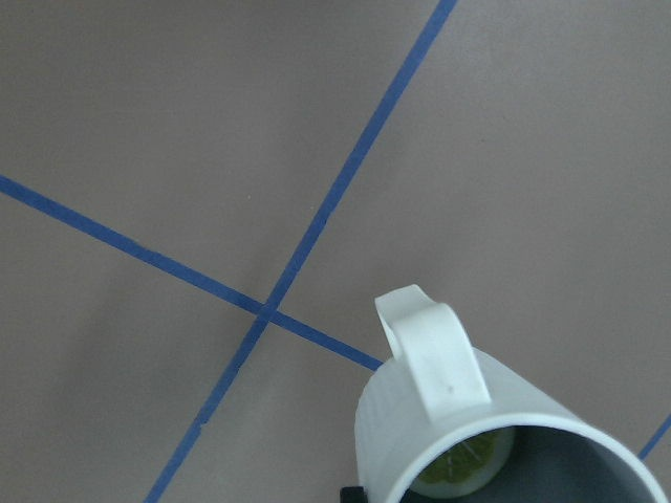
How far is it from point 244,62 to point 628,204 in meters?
0.310

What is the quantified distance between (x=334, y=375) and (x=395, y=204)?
0.139 metres

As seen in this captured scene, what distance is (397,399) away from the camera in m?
0.156

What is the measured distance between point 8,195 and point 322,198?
0.195 metres

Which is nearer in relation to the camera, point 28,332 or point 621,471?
point 621,471

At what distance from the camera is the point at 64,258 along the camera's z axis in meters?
0.314

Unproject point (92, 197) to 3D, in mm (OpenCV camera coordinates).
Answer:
(-153, -36, 308)

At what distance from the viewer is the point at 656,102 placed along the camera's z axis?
36.5 cm

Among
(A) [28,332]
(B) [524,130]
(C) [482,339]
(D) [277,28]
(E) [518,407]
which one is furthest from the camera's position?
(C) [482,339]

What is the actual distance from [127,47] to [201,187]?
9.2 cm

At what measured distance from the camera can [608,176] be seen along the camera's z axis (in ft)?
1.229

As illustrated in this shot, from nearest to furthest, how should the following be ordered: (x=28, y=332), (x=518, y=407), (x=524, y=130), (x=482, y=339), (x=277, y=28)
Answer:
(x=518, y=407), (x=277, y=28), (x=28, y=332), (x=524, y=130), (x=482, y=339)

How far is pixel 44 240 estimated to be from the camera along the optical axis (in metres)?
0.309

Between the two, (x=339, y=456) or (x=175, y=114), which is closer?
(x=175, y=114)

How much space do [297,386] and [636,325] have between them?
296mm

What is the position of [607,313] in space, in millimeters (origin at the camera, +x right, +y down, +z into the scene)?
(229, 50, 410)

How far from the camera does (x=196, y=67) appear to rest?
0.299 meters

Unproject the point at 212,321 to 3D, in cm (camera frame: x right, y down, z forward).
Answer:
(-8.7, 4.7, 34.5)

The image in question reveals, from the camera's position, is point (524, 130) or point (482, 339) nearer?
point (524, 130)

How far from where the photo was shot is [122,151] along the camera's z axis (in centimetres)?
30.4

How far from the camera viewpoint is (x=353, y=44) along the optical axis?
0.313m

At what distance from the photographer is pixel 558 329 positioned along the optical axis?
0.405 m

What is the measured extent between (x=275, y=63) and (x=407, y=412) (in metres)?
0.239
